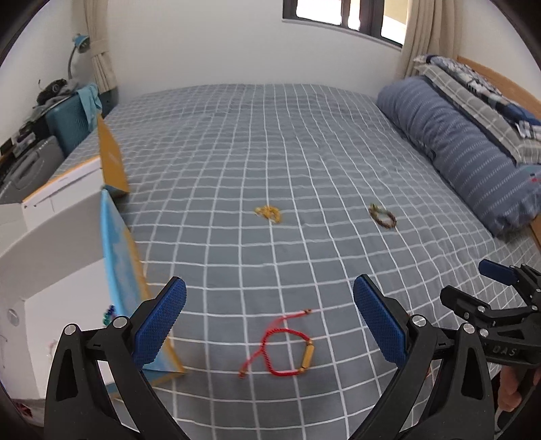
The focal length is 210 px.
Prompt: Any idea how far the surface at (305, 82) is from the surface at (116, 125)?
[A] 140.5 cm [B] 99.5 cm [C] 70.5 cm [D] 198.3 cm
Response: B

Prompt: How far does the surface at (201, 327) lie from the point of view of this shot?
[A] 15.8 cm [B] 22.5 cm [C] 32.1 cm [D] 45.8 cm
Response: B

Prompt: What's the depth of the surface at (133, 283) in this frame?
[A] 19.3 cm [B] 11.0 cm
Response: A

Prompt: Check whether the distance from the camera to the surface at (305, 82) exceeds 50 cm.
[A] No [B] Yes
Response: B

